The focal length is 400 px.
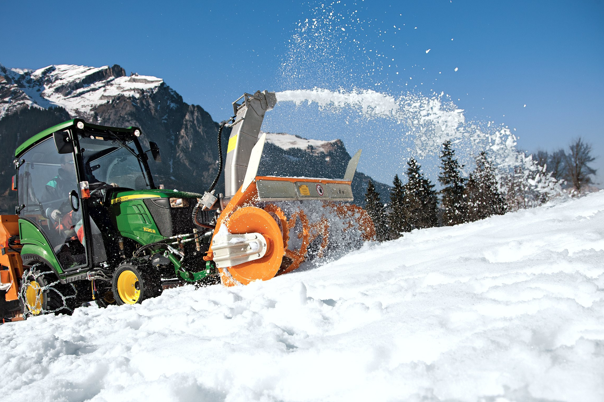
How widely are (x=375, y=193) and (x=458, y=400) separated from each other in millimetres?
43516

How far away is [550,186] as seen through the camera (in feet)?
121

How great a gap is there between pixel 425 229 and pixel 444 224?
1425 inches

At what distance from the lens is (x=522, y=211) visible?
5724mm

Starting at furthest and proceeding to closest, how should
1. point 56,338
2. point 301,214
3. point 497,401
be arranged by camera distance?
point 301,214 → point 56,338 → point 497,401

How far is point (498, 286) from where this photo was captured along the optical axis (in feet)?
7.69

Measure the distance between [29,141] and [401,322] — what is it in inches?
246

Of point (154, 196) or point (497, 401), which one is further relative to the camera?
point (154, 196)

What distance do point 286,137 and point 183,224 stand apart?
434 centimetres

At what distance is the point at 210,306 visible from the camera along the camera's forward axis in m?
3.17

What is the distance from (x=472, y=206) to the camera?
35901mm

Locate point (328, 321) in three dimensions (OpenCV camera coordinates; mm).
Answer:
(150, 700, 2351)

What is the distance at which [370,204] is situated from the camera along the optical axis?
4272 centimetres

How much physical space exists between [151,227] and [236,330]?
3.49 metres

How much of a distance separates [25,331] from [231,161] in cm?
306

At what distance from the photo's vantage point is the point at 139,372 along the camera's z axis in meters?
1.90

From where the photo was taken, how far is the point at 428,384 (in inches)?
55.5

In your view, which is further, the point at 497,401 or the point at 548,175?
the point at 548,175

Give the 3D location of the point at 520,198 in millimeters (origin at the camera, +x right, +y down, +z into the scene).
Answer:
(20108, -263, 38285)

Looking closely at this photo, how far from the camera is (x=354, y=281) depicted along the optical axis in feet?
11.2

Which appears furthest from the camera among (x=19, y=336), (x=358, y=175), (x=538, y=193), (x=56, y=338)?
(x=358, y=175)

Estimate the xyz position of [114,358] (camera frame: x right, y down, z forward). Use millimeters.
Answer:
(-987, 826, 2073)

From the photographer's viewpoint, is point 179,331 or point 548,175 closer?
point 179,331
